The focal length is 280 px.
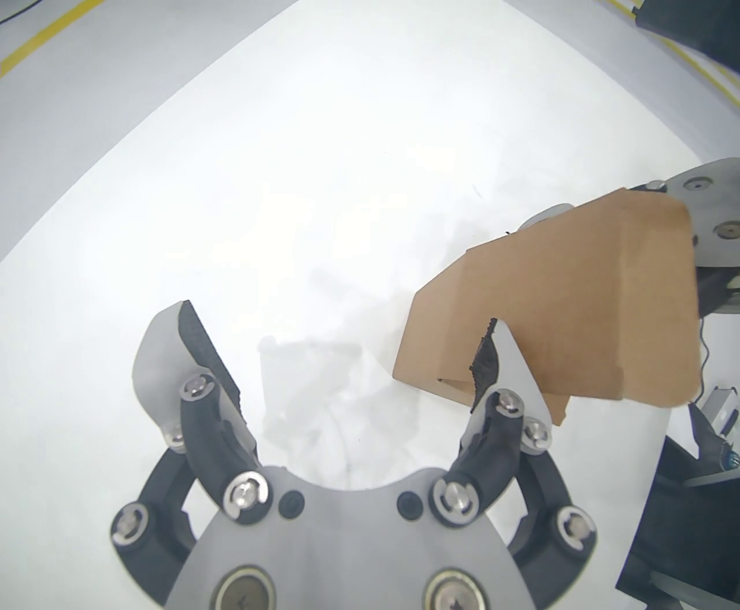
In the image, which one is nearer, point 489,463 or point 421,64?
point 489,463

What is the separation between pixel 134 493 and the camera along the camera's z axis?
0.594 feet

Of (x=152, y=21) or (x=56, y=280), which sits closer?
(x=56, y=280)

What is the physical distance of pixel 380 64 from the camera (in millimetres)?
299

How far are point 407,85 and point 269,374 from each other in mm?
337

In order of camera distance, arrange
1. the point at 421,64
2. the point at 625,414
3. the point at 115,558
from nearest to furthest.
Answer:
the point at 115,558, the point at 625,414, the point at 421,64

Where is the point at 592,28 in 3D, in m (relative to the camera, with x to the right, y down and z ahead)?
(0.388, -0.459, 0.387)

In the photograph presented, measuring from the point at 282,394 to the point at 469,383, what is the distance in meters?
0.138

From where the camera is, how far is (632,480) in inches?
9.47

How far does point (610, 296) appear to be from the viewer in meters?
0.087

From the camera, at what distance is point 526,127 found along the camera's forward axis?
31.3cm

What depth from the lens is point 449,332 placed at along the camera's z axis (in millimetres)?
159

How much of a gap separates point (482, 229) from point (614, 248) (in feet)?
0.637

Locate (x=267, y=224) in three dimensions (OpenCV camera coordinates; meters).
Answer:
(-0.074, -0.073, 0.238)

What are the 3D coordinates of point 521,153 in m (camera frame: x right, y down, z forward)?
(0.191, -0.177, 0.303)

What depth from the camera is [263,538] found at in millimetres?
52

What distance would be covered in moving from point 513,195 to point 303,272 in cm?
23.6

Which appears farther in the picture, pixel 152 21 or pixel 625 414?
pixel 152 21

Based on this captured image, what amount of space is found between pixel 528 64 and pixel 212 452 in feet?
1.732

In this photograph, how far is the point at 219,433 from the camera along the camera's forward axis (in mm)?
69

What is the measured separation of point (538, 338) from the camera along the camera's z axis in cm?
10.6

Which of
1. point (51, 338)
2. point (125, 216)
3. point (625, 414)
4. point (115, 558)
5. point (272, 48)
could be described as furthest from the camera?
point (272, 48)

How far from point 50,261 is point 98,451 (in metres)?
0.152
